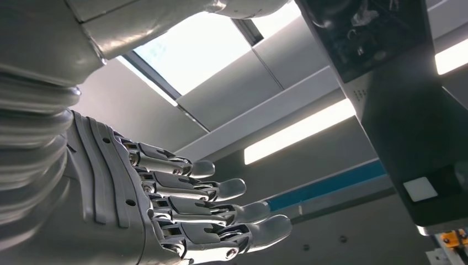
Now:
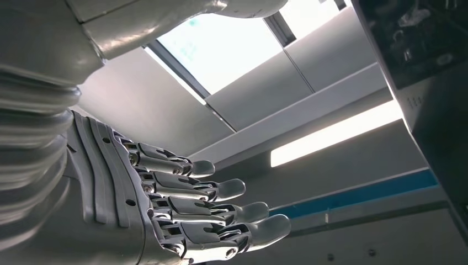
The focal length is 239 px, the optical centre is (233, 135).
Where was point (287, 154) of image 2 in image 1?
[258, 151]
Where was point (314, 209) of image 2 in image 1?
[287, 202]
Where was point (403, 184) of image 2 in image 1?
[366, 172]
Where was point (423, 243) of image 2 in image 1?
[386, 226]
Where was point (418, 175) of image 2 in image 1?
[378, 163]
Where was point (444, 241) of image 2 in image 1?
[403, 222]
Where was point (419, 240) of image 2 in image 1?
[383, 223]
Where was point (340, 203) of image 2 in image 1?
[311, 194]
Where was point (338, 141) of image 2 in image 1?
[307, 136]
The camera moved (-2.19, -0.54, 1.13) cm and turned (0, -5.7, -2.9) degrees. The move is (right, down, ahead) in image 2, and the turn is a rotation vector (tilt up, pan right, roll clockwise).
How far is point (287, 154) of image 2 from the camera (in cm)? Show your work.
In image 1: (258, 151)
Lens distortion: small
Corrected for the turn = (258, 151) rotated by (0, 5.7, 2.9) degrees = (281, 153)
Disparity in x = 281 - 287 = -6 px, too small to triangulate
Depth by eye ≈ 145.4 cm
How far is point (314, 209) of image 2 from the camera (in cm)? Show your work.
In image 1: (287, 202)
Lens distortion: small
Corrected for the turn = (287, 202) rotated by (0, 5.7, 2.9) degrees = (309, 207)
Disparity in x = 309 - 314 = -5 px, too small to triangulate
Depth by eye ≈ 122.5 cm
